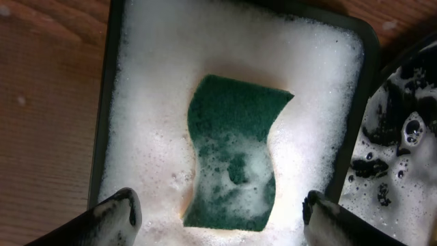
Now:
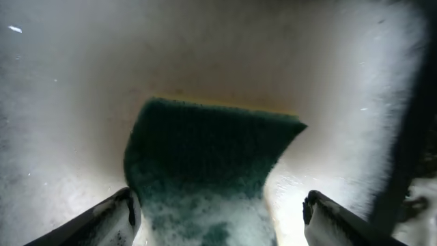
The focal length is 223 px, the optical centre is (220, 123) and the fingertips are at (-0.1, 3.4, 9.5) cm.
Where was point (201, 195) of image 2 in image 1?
[232, 132]
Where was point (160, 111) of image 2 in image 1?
[213, 81]
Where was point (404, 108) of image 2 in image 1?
[352, 92]
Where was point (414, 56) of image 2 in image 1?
[357, 62]
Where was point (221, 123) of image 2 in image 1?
[245, 90]
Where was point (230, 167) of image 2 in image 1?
[249, 117]
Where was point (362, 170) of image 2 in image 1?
[329, 131]
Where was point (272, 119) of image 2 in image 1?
[274, 90]
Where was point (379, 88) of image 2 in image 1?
[338, 80]
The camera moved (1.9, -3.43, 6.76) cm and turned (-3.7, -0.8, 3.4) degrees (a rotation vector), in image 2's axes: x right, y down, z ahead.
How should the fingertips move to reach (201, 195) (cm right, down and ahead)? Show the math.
In image 1: (232, 132)
Lens distortion: small
Without the rotation = (232, 132) rotated by (3.7, 0.8, -3.4) degrees = (235, 117)
Parallax in y = 117 - 195 = -78 px
Pixels from centre = 117 - 123 = -6 px
Depth = (focal length · move down - pixels from centre · move ahead) / parallax = (223 · (-3.43) - (-6) · 6.76) / (-78) = (-764.89 - (-40.56)) / (-78) = -724.33 / (-78) = 9.3 cm
Right of the camera = (x - centre x) · depth / focal length = (201 - 220) · 9.3 / 223 = -0.8 cm
Down from the camera = (y - centre y) · depth / focal length = (195 - 123) · 9.3 / 223 = 3.0 cm
Offset = (right, down, depth) - fingertips = (-0.8, 3.0, 9.3) - (-0.1, 3.4, 9.5) = (-0.7, -0.4, -0.2) cm
Would closing now pinch that exact spot? yes
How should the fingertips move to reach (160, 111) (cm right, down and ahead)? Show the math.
In image 1: (213, 81)
Lens distortion: small
Without the rotation = (213, 81) rotated by (3.7, 0.8, -3.4) degrees = (213, 66)
Parallax in x = 213 - 160 = 53 px
Pixels from centre = 213 - 220 = -7 px
Depth = (focal length · move right - pixels from centre · move ahead) / parallax = (223 · 1.9 - (-7) · 6.76) / 53 = (423.7 - (-47.32)) / 53 = 471.02 / 53 = 8.9 cm
Right of the camera = (x - centre x) · depth / focal length = (160 - 220) · 8.9 / 223 = -2.4 cm
Down from the camera = (y - centre y) · depth / focal length = (111 - 123) · 8.9 / 223 = -0.5 cm
Offset = (right, down, depth) - fingertips = (-2.4, -0.5, 8.9) - (-0.1, 3.4, 9.5) = (-2.3, -3.9, -0.6) cm
Would closing now pinch that exact spot? no
